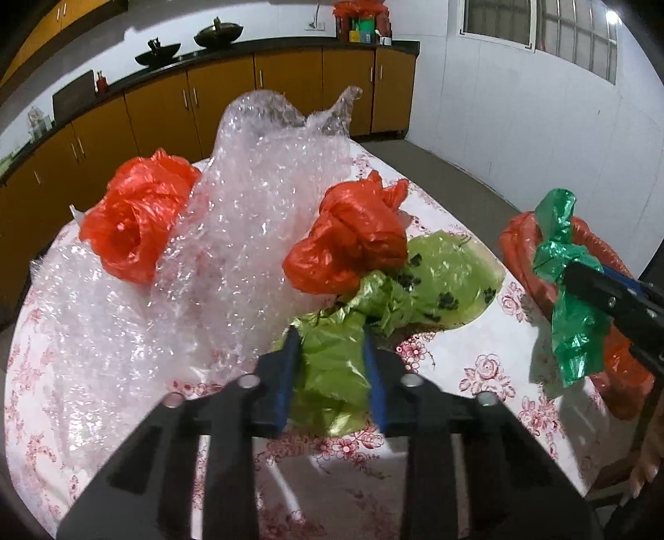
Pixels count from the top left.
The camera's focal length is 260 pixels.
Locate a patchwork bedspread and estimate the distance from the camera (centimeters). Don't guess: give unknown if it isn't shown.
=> unknown
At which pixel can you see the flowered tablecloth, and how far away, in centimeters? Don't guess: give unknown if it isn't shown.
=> (477, 374), 12.8 centimetres
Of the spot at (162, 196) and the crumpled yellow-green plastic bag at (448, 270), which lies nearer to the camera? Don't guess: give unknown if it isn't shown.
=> the spot at (162, 196)
